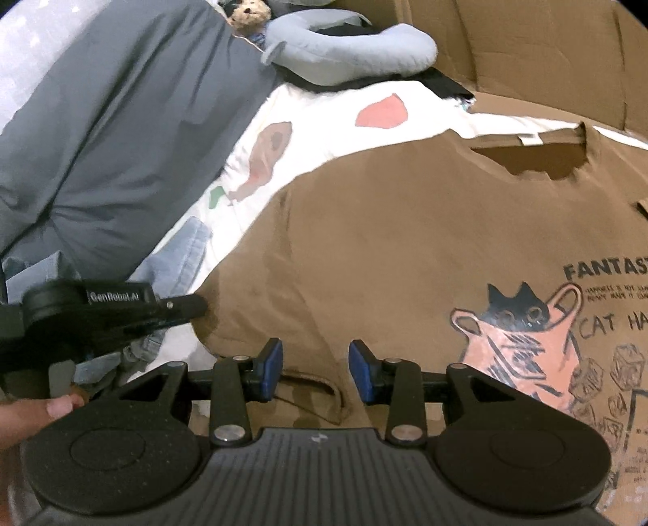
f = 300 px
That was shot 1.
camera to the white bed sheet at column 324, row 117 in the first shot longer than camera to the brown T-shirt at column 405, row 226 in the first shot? Yes.
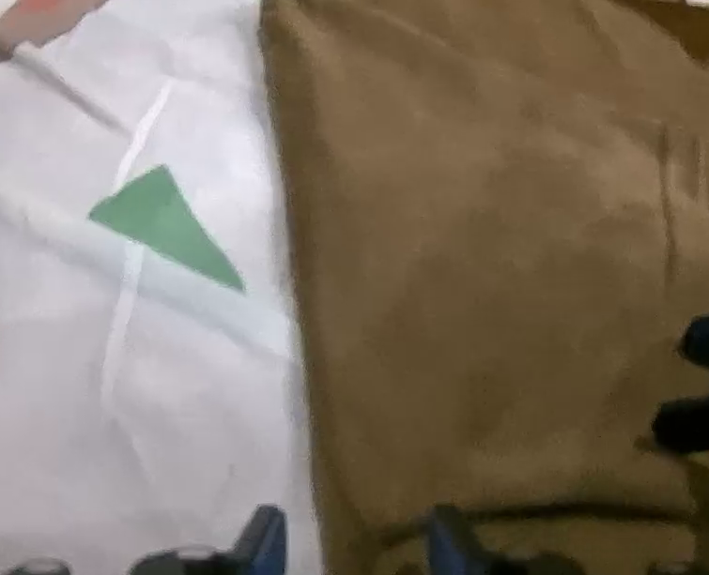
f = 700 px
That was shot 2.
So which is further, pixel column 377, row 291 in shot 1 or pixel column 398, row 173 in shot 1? Pixel column 398, row 173 in shot 1.
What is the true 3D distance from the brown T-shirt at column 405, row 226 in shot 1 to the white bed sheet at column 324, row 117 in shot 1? 220 mm.
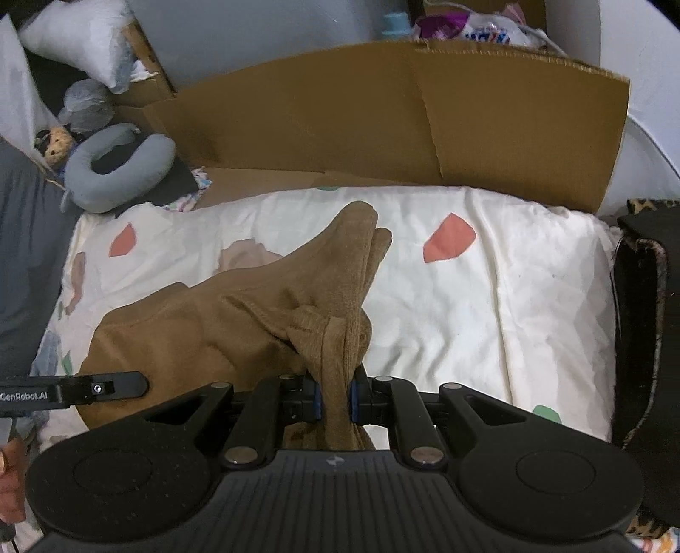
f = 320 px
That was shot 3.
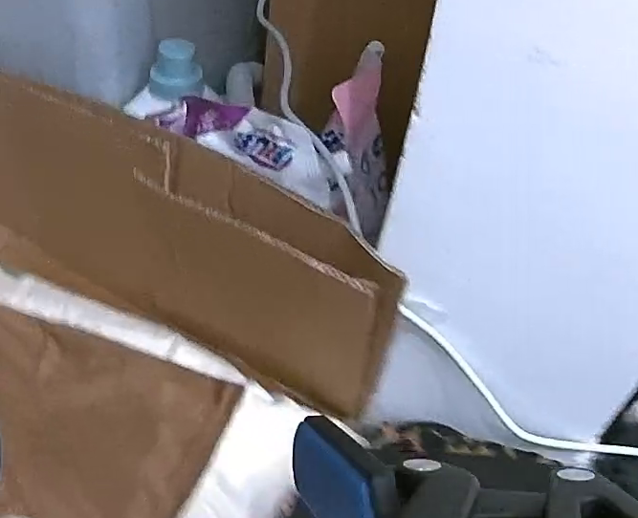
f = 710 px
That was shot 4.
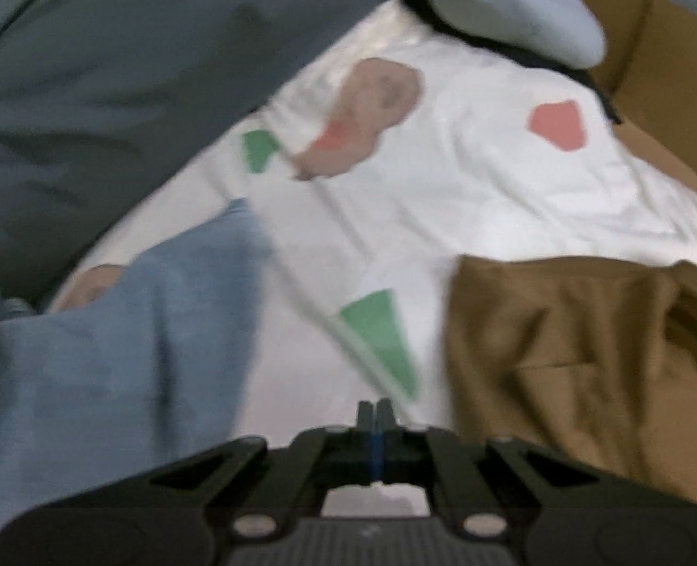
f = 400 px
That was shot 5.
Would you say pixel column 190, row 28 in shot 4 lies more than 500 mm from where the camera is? Yes.
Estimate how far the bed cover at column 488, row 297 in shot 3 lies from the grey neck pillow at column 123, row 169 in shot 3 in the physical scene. 703 mm.
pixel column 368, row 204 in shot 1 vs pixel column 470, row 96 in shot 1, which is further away Pixel column 470, row 96 in shot 1.
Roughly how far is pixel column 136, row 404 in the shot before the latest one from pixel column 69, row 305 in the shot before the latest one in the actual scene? 155 mm.
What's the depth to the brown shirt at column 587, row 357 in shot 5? 218 mm.
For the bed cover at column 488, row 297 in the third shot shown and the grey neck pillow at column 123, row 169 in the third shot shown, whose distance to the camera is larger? The grey neck pillow.
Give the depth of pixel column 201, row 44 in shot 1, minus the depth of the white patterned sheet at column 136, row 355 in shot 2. 157 mm.
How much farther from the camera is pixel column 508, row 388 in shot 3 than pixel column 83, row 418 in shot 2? 51 mm.
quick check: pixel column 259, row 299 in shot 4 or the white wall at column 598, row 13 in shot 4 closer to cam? The white wall at column 598, row 13 in shot 4.
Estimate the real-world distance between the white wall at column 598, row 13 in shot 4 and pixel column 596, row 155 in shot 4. 96 mm.
